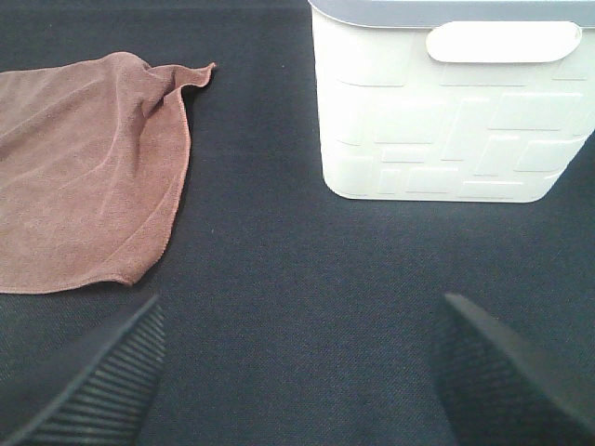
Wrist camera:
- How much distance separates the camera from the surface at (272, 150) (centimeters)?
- Roughly 49.7 cm.
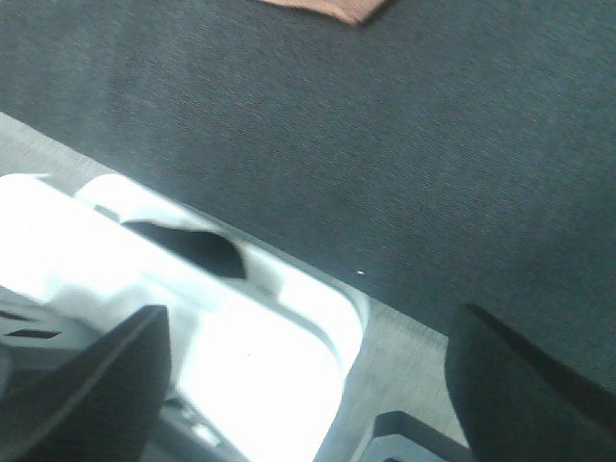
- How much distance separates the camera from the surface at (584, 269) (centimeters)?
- Roughly 26.2 cm.
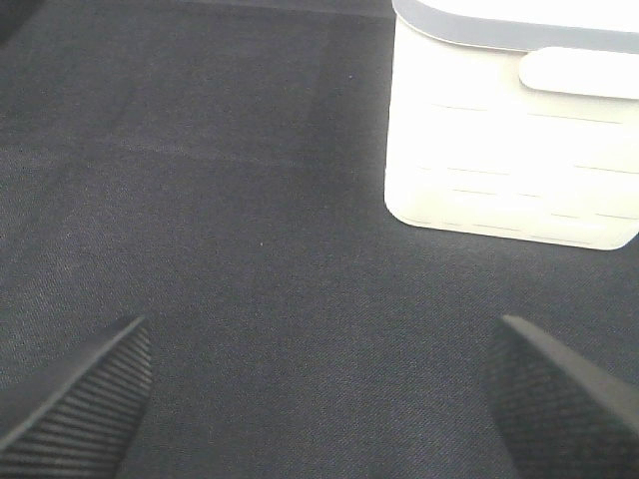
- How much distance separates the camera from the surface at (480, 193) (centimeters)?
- Roughly 38.8 cm.
